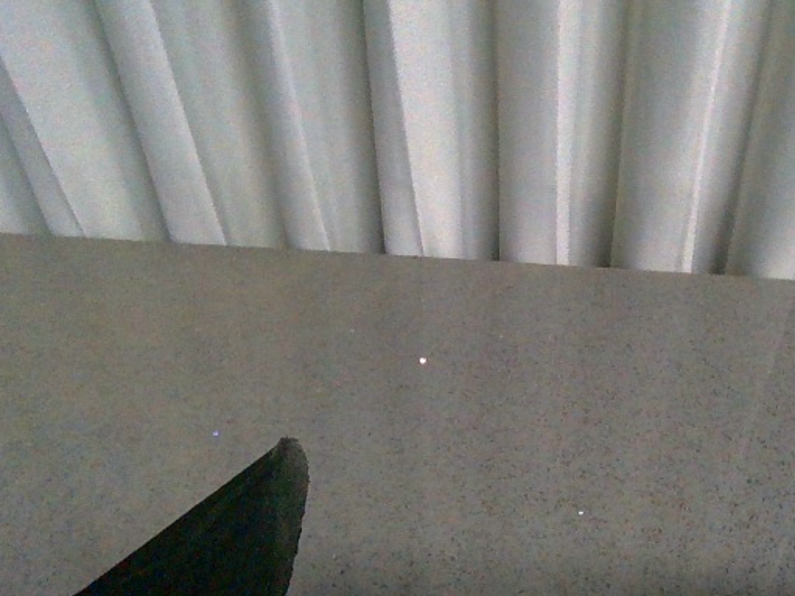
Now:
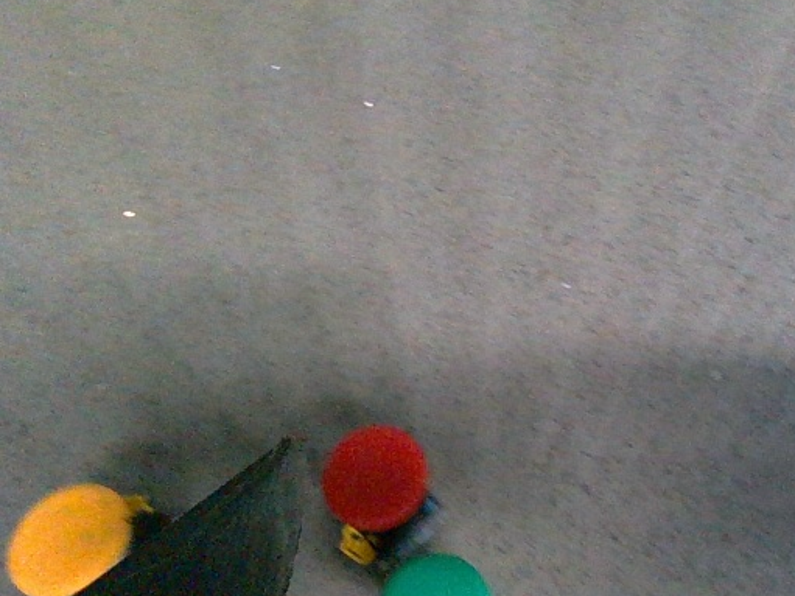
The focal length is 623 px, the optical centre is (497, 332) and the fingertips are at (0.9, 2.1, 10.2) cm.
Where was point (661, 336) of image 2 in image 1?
[669, 562]
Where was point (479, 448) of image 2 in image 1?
out of view
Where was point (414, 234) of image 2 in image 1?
[449, 462]
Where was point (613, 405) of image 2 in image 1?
out of view
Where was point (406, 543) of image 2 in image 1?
out of view
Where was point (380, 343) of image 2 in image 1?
[409, 553]
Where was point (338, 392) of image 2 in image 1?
[365, 595]
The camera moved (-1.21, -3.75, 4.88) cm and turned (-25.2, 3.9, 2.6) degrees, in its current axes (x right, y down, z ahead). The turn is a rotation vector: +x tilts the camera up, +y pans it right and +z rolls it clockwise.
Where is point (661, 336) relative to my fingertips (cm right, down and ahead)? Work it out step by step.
Same point in image 1: (669, 562)
Lens distortion: small
Corrected for the turn = (669, 562) rotated by (25.2, -3.9, -2.6) degrees = (619, 270)
Shift in y = 270 - 336 = -66 px
Pixels from centre = 270 - 332 = -62 px
Depth = (focal length · move down - pixels from centre · move ahead) / shift = (623 · (-3.75) - (-62) · 4.88) / (-66) = (-2336.25 - (-302.56)) / (-66) = -2033.69 / (-66) = 30.8 cm
Right of the camera = (x - centre x) · depth / focal length = (661 - 497) · 30.8 / 623 = 8.1 cm
Down from the camera = (y - centre y) · depth / focal length = (336 - 332) · 30.8 / 623 = 0.2 cm
From the fingertips = (right, down, depth) - fingertips = (8.1, 0.2, 30.8) - (0.9, 2.1, 10.2) = (7.2, -1.9, 20.6) cm
Is that point where the fingertips would close? no
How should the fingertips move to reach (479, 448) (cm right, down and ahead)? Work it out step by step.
Same point in image 1: out of view, so can't triangulate
Depth ≈ 27.8 cm
Right of the camera = (x - centre x) · depth / focal length = (479 - 497) · 27.8 / 623 = -0.8 cm
Down from the camera = (y - centre y) · depth / focal length = (448 - 332) · 27.8 / 623 = 5.2 cm
From the fingertips = (right, down, depth) - fingertips = (-0.8, 5.2, 27.8) - (0.9, 2.1, 10.2) = (-1.7, 3.1, 17.6) cm
Is that point where the fingertips would close? no
